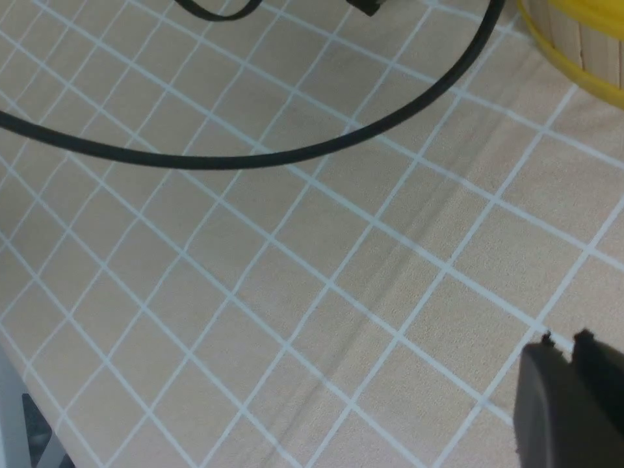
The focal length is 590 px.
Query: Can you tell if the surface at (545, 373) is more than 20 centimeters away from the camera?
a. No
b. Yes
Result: a
